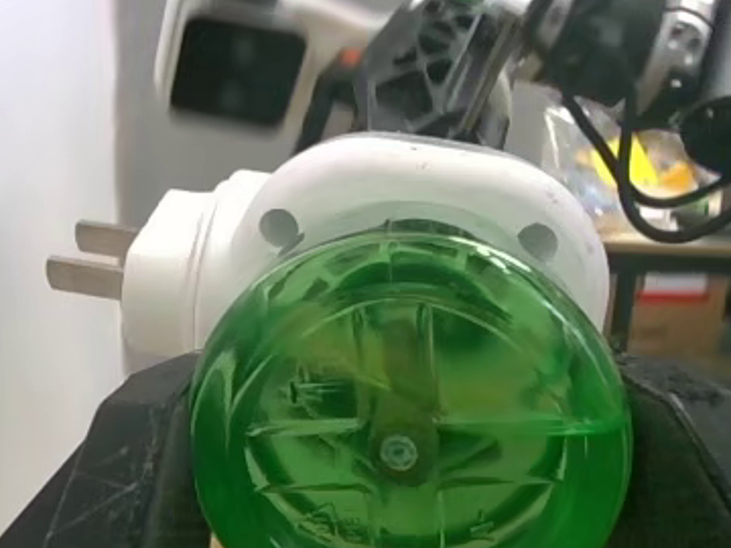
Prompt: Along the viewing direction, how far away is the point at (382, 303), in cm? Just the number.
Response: 7.9

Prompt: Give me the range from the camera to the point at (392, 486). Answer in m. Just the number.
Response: 0.081

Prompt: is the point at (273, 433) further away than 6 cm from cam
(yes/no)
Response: yes

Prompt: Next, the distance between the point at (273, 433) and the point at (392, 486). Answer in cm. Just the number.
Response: 1.3

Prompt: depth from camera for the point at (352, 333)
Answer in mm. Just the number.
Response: 79

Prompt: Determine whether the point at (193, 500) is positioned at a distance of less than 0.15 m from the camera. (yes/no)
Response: yes

